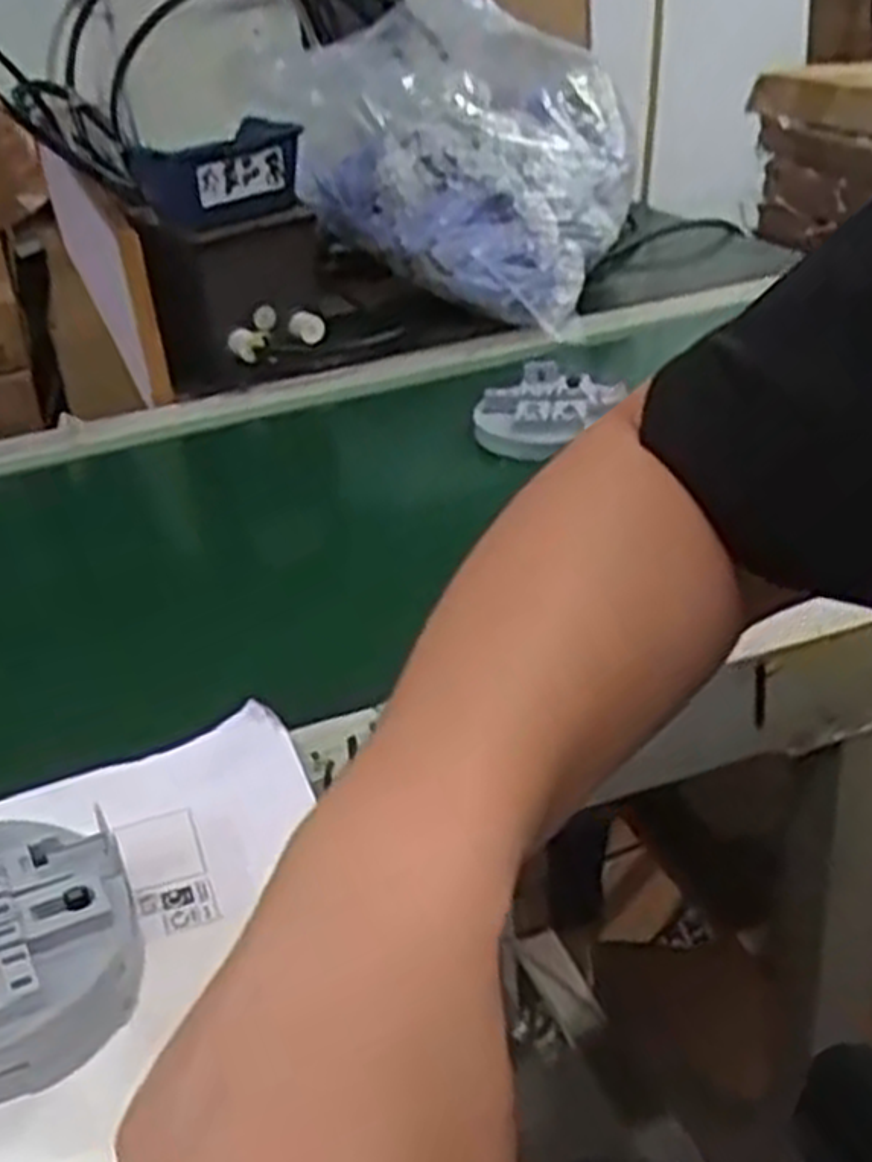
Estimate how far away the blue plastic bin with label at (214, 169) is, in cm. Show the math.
Edge pixels: (129, 172), (301, 128)
Actual size ≈ 13.9 cm
Apparent size = sqrt((301 - 129)^2 + (172 - 128)^2) = 178 px
Focal length ≈ 1220 px
Distance = focal length * actual size / apparent size = 1220 * 13.9 / 178 = 95.3 cm
